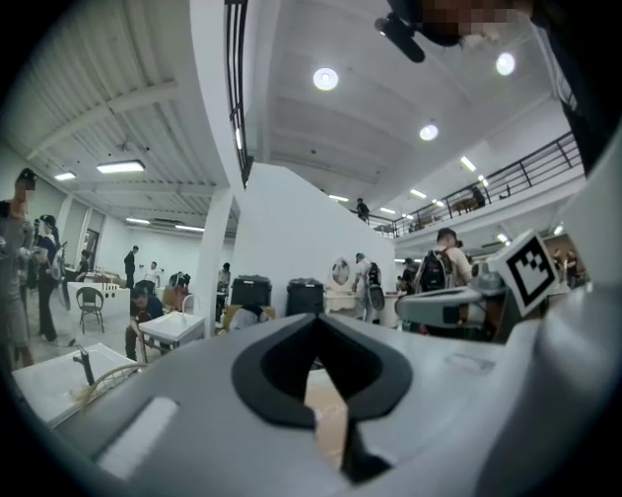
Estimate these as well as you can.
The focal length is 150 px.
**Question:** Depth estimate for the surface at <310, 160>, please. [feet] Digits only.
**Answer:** 18.5

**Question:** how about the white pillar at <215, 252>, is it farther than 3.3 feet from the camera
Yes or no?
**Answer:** Yes.

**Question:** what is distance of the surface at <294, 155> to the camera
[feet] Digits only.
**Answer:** 17.7

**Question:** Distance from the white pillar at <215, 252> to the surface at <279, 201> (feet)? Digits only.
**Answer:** 5.9

